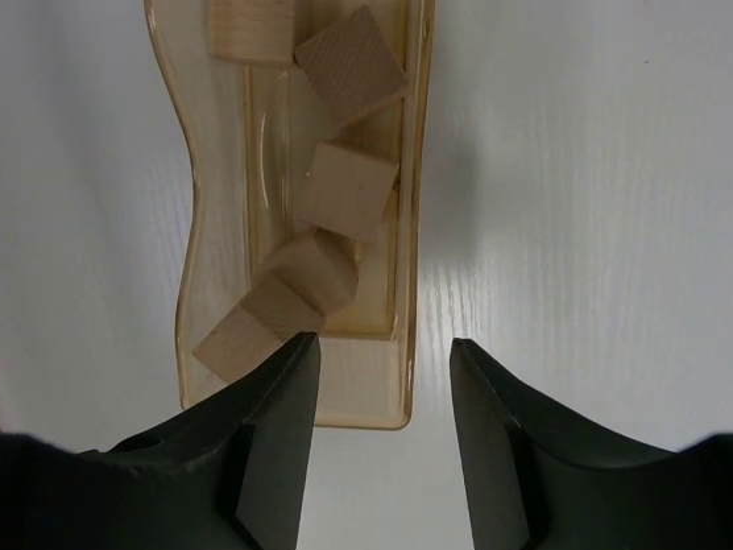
[INFO] proximity winner the spot at [516, 7] vs the translucent tan tray at [409, 261]: the spot at [516, 7]
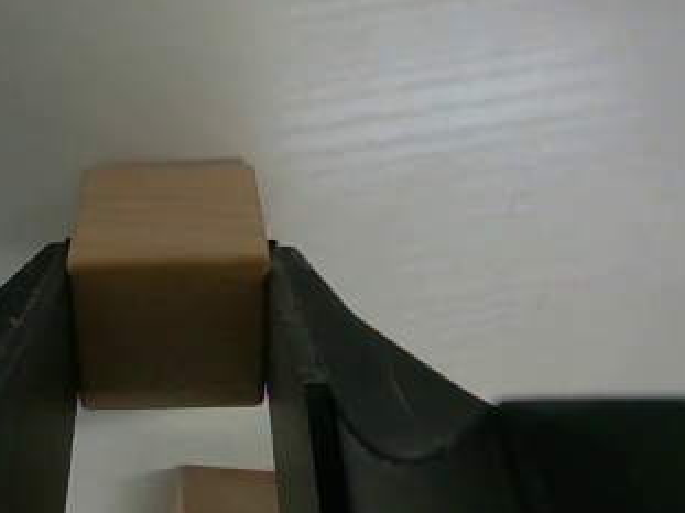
[INFO] proximity winner the spot at [177, 276] vs the spot at [575, 128]: the spot at [177, 276]
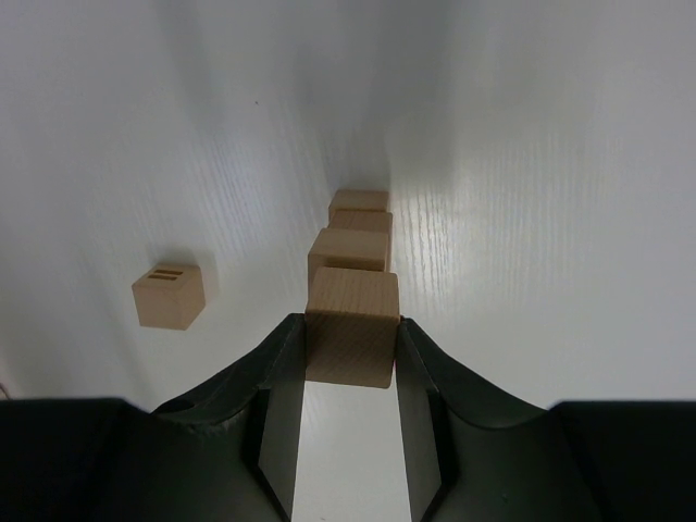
[INFO] proximity winner the top cube at [350, 343] vs the spot at [438, 291]: the top cube at [350, 343]
